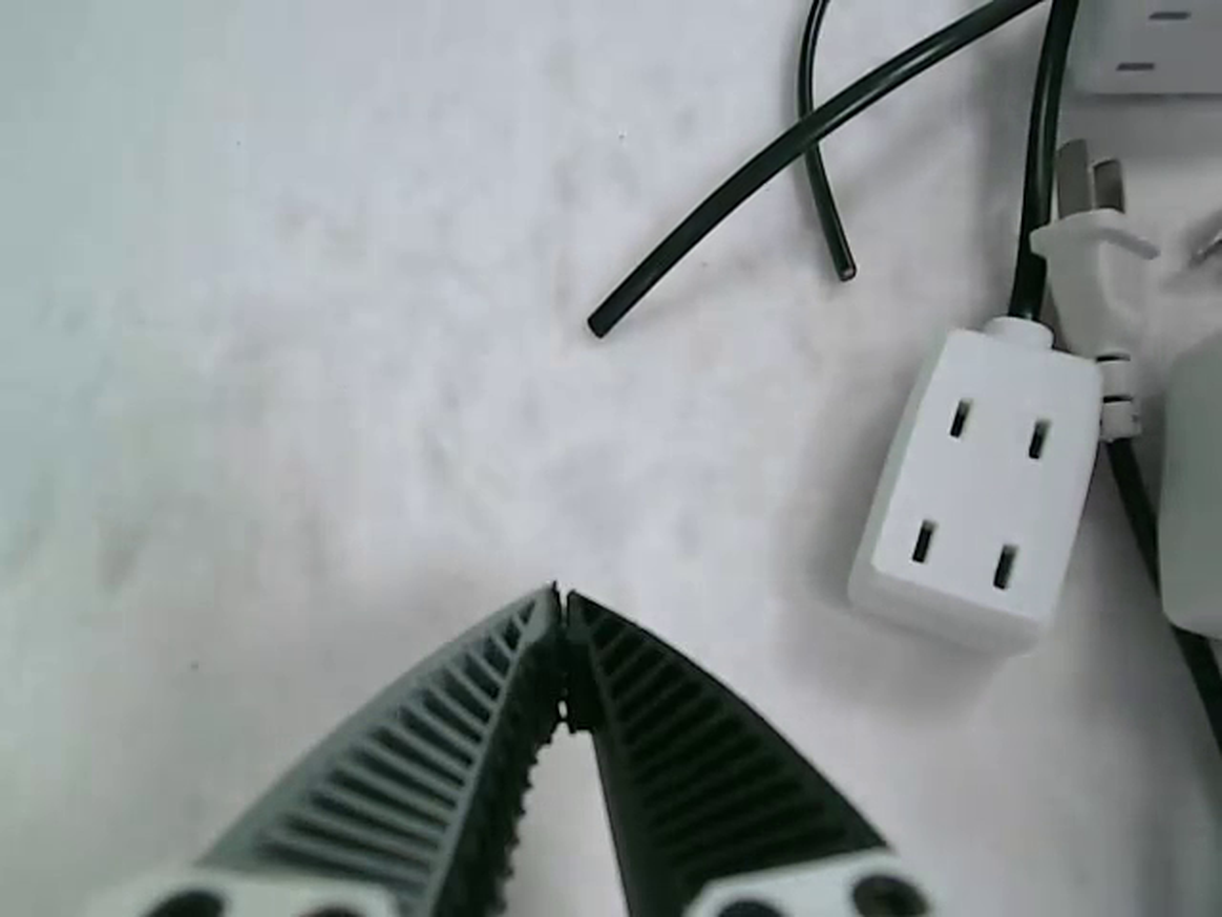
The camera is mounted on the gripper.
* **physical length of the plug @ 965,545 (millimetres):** 49
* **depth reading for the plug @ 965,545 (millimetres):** 126
